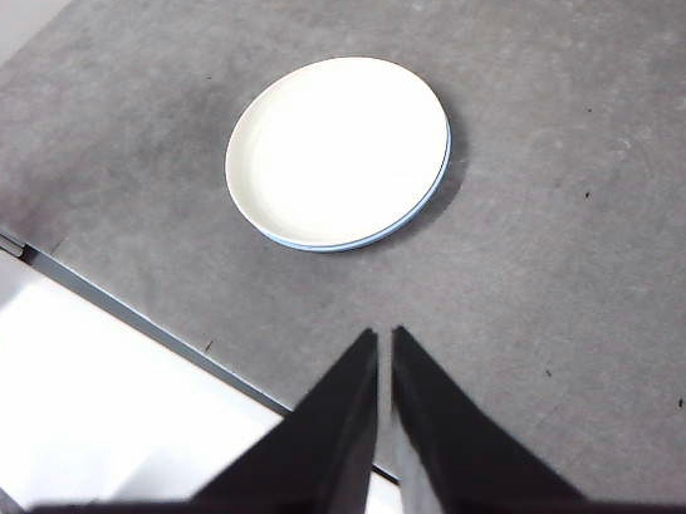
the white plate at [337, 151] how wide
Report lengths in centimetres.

Something like 19.9 centimetres.

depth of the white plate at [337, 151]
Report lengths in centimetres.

I'd estimate 52.7 centimetres.

